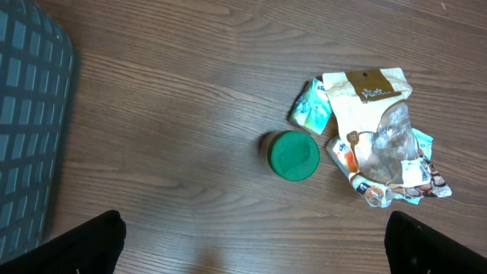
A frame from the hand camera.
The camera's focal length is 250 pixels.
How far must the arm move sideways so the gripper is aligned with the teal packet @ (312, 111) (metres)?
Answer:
0.103 right
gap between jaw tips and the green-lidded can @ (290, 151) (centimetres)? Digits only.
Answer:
22.9
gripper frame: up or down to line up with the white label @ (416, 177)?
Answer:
down
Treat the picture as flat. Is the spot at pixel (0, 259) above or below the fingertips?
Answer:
below
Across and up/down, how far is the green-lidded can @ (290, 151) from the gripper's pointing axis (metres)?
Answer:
0.059 right / 0.082 down
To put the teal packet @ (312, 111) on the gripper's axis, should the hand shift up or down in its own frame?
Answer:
down
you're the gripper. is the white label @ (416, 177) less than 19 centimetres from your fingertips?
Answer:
nope
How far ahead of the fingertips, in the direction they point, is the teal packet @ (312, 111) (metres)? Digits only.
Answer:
0.282
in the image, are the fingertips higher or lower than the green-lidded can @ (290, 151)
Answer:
lower
